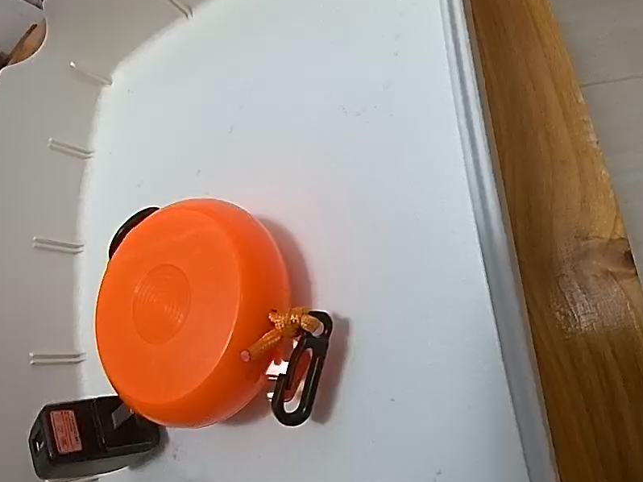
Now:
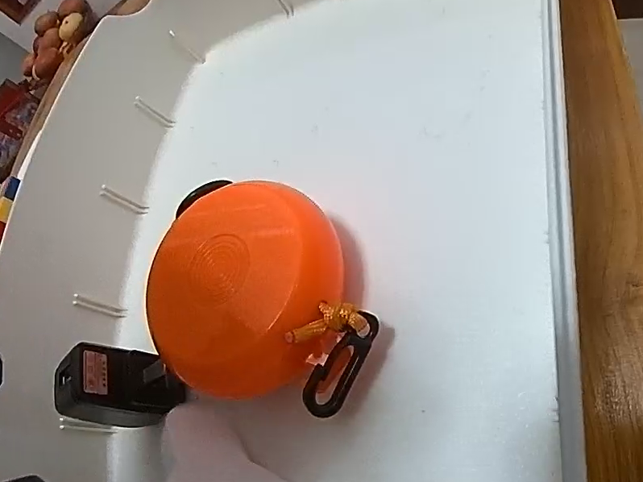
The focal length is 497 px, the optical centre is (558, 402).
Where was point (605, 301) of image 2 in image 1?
[556, 261]
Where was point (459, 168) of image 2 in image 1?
[386, 144]
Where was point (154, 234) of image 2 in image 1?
[92, 277]
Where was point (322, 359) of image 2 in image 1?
[283, 367]
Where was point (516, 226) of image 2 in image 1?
[453, 196]
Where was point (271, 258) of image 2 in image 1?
[210, 281]
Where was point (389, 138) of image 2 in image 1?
[309, 125]
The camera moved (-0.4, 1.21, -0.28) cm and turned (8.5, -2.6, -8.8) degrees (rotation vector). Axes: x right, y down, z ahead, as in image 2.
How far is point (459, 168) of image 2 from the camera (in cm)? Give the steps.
Same point in image 1: (386, 144)
Lens distortion: too large to triangulate
Estimated depth ≈ 16.8 cm
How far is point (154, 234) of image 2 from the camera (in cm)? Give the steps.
Same point in image 1: (92, 277)
Lens distortion: too large to triangulate
Estimated depth ≈ 18.4 cm
